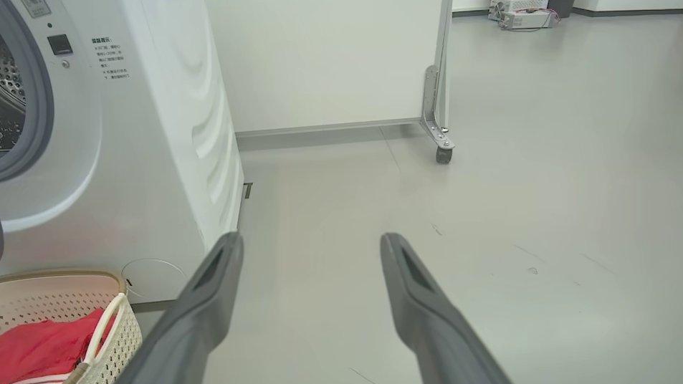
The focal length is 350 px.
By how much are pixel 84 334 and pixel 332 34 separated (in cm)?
91.9

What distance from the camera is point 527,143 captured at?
1.12 meters

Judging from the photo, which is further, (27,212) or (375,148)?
(375,148)

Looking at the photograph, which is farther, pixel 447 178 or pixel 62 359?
pixel 447 178

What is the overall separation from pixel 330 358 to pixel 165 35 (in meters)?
0.54

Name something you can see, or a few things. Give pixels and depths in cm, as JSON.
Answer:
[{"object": "wheeled panel stand", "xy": [438, 97], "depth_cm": 112.9}]

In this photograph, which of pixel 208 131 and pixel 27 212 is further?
pixel 208 131

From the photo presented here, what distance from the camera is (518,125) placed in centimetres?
122.8

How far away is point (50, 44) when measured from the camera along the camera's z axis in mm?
393

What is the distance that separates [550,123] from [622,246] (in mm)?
614

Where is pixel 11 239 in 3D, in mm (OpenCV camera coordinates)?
(-513, 69, 473)

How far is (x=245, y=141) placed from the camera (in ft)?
4.07

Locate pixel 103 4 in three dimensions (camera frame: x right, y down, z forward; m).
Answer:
(-0.257, -0.204, 0.371)

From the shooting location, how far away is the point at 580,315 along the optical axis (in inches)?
22.73

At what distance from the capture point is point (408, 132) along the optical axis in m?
1.25

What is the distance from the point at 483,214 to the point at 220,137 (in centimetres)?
61.6

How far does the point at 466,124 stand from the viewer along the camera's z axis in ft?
4.17

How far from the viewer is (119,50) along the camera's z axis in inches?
15.55
